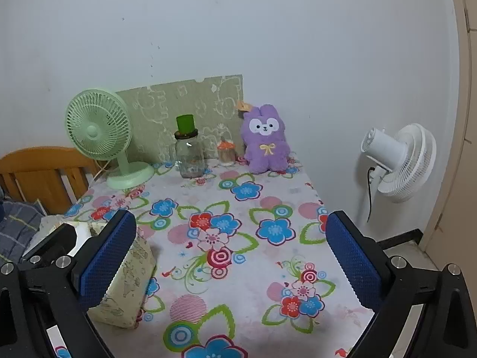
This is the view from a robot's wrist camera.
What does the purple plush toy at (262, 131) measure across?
Somewhere near 12.4 cm.
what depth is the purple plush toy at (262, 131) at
Approximately 69.4 cm.
